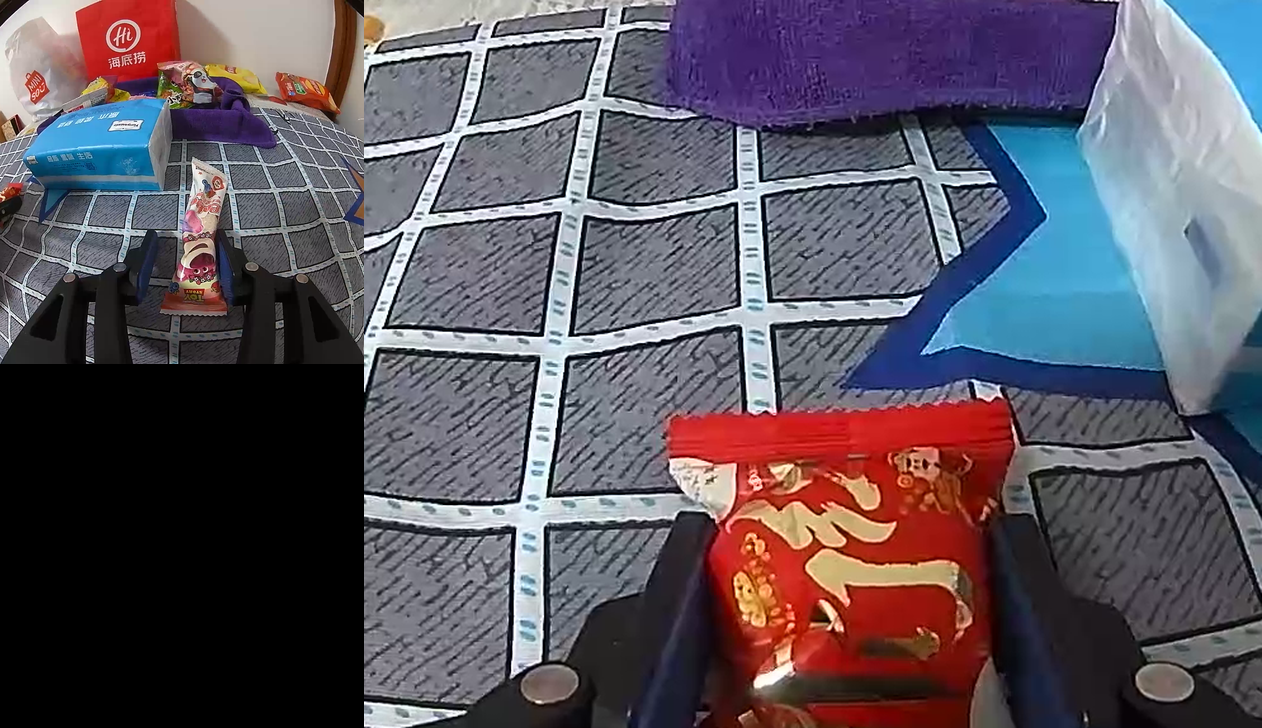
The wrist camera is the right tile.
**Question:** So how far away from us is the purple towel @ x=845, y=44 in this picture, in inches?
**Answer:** Approximately 6.8 in.

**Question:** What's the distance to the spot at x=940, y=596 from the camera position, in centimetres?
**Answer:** Approximately 9.5 cm.

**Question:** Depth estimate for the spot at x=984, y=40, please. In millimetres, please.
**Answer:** Approximately 172 mm.

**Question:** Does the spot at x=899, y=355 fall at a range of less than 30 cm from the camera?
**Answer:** Yes.

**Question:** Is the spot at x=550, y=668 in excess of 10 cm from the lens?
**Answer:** No.

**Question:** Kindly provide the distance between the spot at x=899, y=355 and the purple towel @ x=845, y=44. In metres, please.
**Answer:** Approximately 0.077 m.

